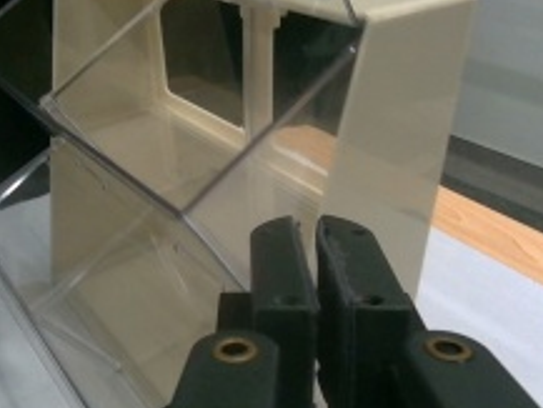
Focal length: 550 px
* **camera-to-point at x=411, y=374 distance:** 0.068 meters
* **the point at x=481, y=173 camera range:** 1.863 meters
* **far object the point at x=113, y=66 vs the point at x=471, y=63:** the point at x=471, y=63
